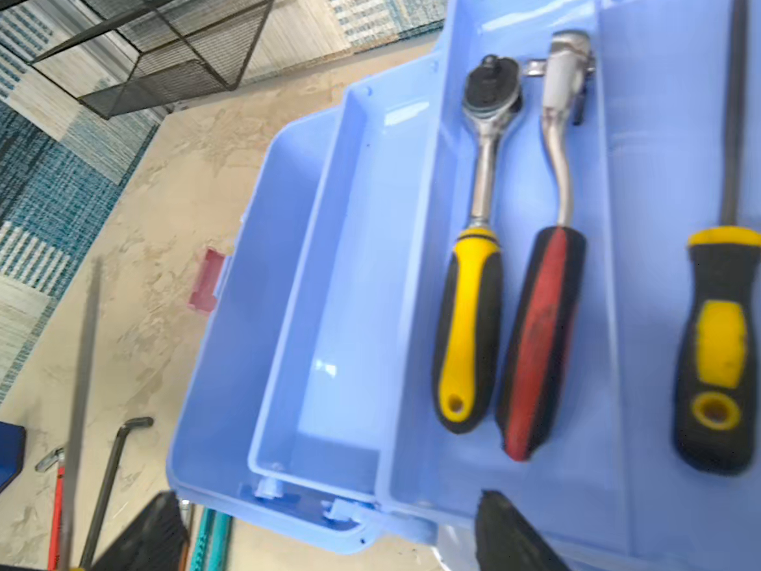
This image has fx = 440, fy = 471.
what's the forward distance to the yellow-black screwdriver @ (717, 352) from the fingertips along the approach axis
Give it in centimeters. 2.6 centimeters
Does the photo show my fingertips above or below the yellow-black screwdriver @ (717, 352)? below
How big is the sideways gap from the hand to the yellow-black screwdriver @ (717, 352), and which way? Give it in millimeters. right 98 millimeters
